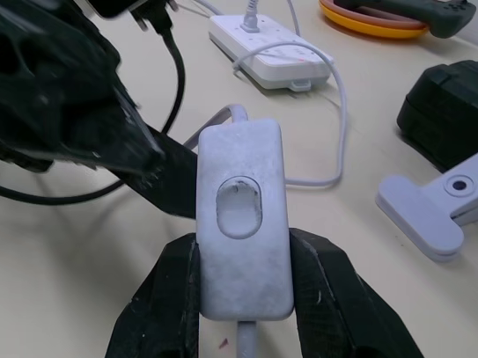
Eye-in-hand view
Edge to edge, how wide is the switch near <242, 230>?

1.2 cm

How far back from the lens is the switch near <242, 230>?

9.1 cm

